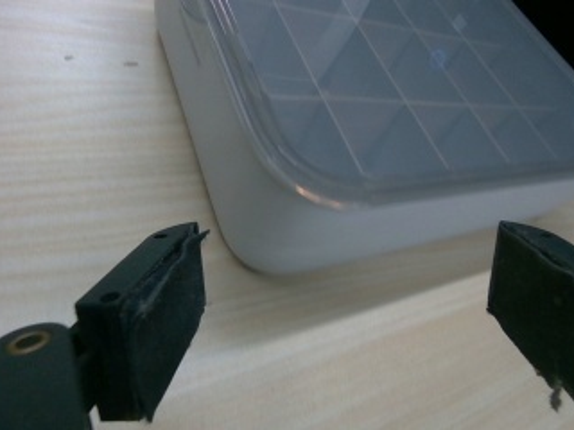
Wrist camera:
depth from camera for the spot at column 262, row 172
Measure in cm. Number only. 14
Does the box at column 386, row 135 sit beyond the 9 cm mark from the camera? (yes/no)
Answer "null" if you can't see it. Yes.
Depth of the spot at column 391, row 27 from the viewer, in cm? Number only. 28
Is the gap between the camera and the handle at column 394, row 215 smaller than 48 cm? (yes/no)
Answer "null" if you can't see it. null
